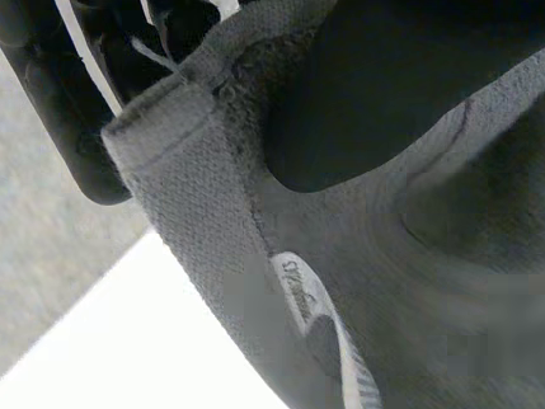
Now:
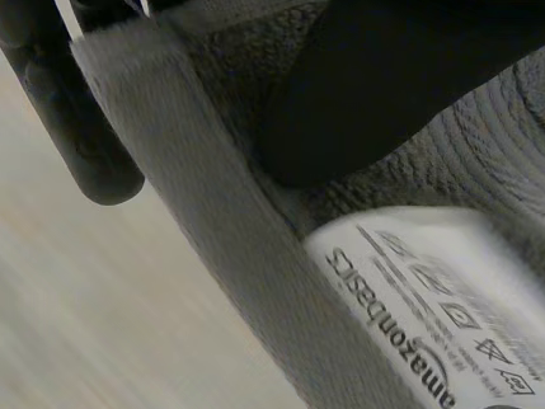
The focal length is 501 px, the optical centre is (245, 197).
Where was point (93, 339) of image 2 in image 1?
out of view
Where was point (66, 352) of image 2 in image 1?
out of view
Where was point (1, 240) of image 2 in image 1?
out of view
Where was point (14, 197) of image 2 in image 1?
out of view
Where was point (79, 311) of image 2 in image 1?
out of view
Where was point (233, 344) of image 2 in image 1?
out of view
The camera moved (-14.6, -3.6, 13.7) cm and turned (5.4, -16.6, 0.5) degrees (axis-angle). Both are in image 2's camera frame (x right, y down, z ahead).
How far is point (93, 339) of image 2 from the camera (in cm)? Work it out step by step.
In image 1: out of view, so can't triangulate
Depth ≈ 51.9 cm
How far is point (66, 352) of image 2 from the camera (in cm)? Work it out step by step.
In image 1: out of view, so can't triangulate
Depth ≈ 51.5 cm
